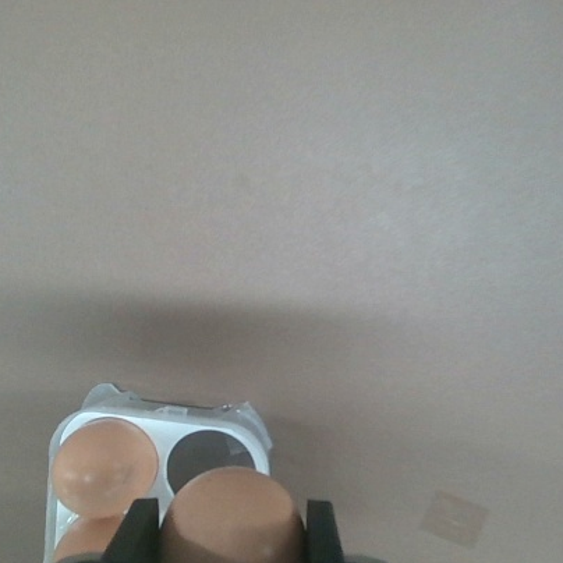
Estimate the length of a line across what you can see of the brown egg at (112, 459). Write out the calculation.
Physical size ≈ 4.5 cm
Endpoints: (61, 502), (145, 433)
Size in pixels = sqrt((145 - 61)^2 + (502 - 433)^2) = 109 px
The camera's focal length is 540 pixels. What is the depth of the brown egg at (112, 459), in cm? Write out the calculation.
Distance from the camera = focal length * physical size / size in pixels = 540 * 4.5 / 109 = 22.3 cm
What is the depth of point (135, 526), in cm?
14.0
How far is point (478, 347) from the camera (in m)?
0.27
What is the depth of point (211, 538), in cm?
13.7
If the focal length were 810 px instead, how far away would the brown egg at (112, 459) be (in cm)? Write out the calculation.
Distance from the camera = focal length * physical size / size in pixels = 810 * 4.5 / 109 = 33.4 cm
